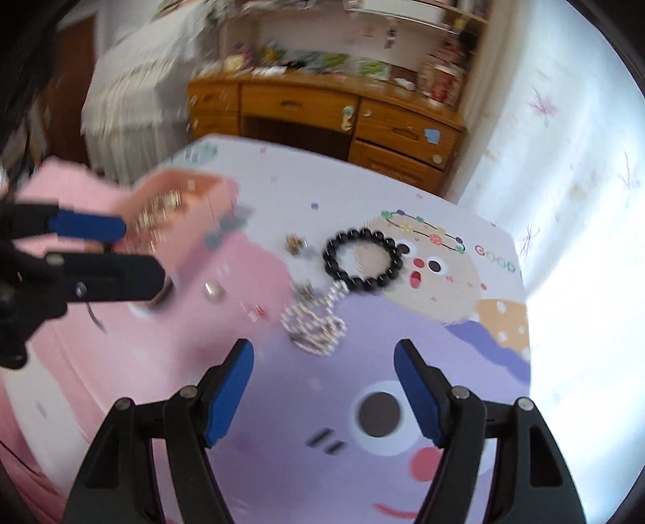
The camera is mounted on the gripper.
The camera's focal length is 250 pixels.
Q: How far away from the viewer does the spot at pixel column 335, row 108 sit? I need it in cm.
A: 68.9 cm.
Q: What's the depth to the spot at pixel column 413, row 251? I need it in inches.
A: The depth is 11.5 in.
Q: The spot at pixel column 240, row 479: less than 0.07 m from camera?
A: no
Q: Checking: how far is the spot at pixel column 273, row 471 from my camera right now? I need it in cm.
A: Close to 14.3 cm.
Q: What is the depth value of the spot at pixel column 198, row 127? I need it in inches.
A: About 36.7 in from the camera.
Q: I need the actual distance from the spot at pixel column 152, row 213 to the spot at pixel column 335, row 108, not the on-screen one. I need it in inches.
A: My estimate is 27.1 in.
